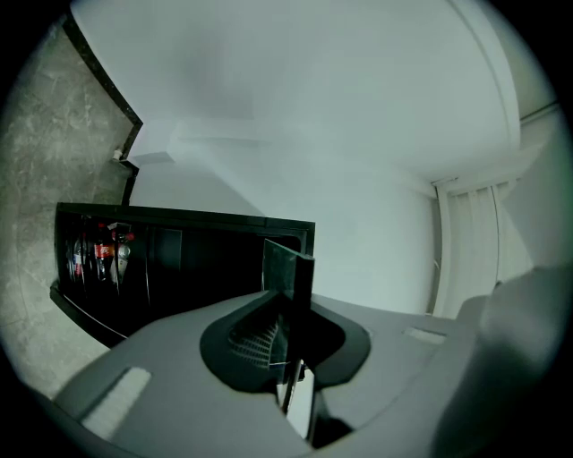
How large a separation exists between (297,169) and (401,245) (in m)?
1.02

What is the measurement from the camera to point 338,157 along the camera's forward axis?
801 mm

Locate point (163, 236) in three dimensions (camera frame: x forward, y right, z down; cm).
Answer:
(48.6, -55.3, 4.2)

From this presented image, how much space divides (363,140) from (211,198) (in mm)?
971

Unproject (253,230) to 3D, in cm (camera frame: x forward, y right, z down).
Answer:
(27.1, -6.6, 0.6)

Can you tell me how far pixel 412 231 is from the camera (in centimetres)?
95.8

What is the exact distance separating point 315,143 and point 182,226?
2.752ft

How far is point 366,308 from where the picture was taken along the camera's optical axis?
768 mm

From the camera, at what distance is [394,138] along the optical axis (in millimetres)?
630

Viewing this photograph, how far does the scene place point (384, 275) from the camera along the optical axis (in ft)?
2.79

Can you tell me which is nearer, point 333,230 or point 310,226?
point 310,226

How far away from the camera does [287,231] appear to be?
0.29 meters

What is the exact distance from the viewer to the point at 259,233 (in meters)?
0.28

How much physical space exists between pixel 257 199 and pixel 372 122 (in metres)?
0.78

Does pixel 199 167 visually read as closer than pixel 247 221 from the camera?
No

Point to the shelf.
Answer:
(290, 273)

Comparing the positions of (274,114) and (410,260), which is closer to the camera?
(274,114)

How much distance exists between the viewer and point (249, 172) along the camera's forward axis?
0.68 meters
